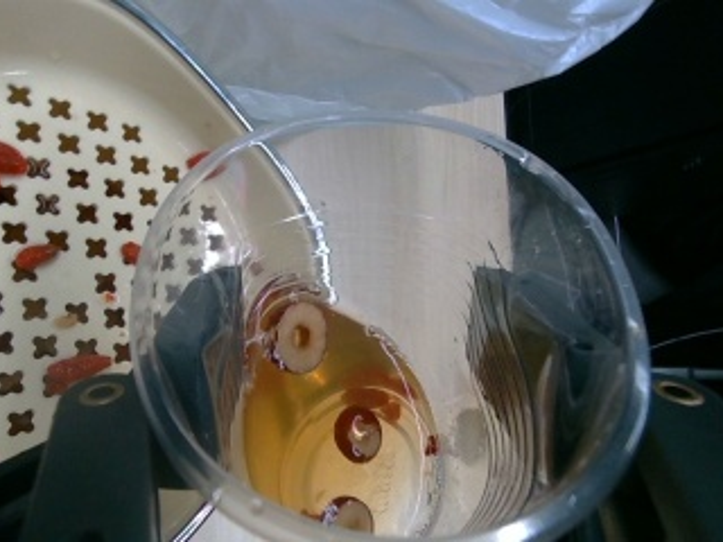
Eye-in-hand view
Say the depth of point (656, 150). Measure in m. Round it.
~1.5 metres
Camera-to-point (647, 25) range (m)? Round it.
~1.5 metres
need distance point (663, 44) to point (656, 150)
Measure in m. Round it.
~0.3 metres
farther from camera: point (254, 91) than point (663, 44)?
no
Would you say point (44, 362) lies more than 0.3 metres from where the camera is?
no
Which is further into the scene, point (127, 294) or point (667, 299)?
point (667, 299)
Report the point-to-point distance between point (667, 299) and point (254, 91). Measure in m. Round it.
~2.2 metres
